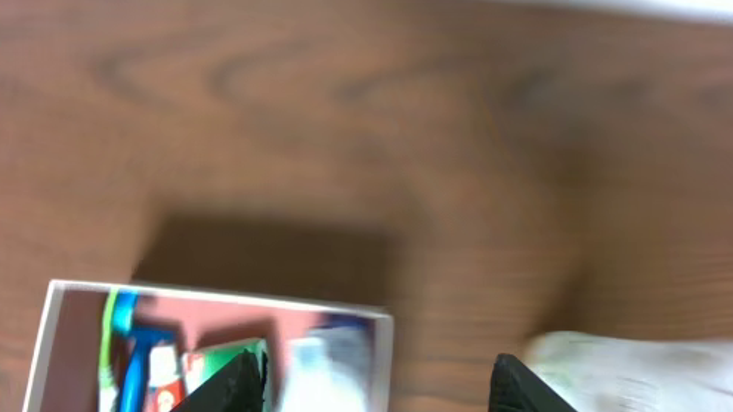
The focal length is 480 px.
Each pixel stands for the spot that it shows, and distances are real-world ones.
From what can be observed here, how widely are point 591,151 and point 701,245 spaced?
0.112 meters

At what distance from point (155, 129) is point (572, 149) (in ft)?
1.080

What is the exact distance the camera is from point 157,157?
0.374 m

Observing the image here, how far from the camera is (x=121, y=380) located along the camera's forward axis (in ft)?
1.092

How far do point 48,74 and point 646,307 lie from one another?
0.502m

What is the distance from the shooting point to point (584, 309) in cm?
35.9

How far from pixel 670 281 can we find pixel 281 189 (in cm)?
30.9

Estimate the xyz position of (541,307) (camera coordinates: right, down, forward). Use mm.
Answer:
(133, 77, 359)

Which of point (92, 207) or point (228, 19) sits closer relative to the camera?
point (92, 207)

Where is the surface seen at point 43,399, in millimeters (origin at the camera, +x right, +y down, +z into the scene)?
(-181, 109, 268)

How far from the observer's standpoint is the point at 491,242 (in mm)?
367

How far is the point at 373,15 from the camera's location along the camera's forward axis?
39.7 cm

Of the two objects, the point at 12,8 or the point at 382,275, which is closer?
the point at 382,275

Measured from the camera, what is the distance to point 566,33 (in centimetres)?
39.6

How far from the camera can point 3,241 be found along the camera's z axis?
36.2 cm

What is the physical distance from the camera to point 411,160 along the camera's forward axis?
0.377 meters

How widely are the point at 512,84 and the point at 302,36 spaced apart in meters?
0.175

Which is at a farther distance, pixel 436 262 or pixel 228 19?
pixel 228 19

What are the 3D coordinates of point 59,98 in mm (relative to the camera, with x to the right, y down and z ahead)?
(-241, -85, 381)

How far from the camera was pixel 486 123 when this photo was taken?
0.383 metres

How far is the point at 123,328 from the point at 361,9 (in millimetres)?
302
